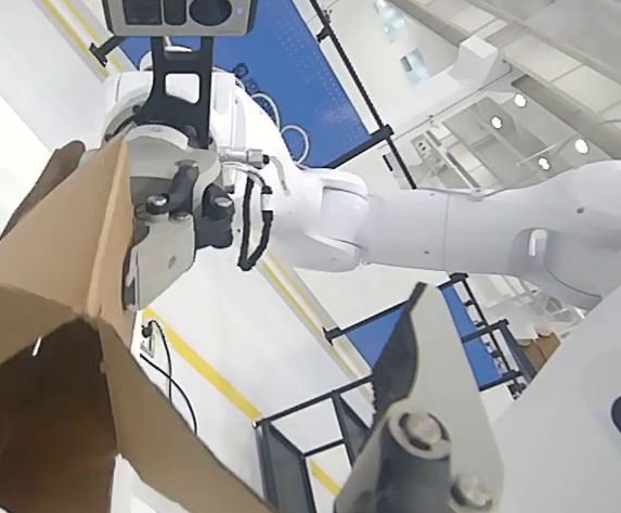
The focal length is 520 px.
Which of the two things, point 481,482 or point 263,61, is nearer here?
point 481,482

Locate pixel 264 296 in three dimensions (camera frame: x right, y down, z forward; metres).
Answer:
(-0.282, 0.256, 3.387)

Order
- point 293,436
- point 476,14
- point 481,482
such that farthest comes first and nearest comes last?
1. point 476,14
2. point 293,436
3. point 481,482

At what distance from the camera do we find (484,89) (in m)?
5.79

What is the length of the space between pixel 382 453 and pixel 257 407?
8.137 feet

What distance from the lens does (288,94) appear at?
316.8cm

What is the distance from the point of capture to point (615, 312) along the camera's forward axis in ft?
1.49

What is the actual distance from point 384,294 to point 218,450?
2.39 metres

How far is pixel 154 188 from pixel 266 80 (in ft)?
9.94

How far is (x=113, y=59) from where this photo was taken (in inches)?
112.26

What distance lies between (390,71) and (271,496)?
4.51 metres

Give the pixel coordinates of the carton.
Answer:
(44, 374)

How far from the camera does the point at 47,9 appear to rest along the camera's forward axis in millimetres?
2480

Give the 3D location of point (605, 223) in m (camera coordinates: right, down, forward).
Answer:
(0.236, -0.027, 0.506)

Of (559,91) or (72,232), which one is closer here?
(72,232)

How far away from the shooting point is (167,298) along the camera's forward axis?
2.20 meters

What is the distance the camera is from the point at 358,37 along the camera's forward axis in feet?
17.98

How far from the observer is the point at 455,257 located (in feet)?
1.79
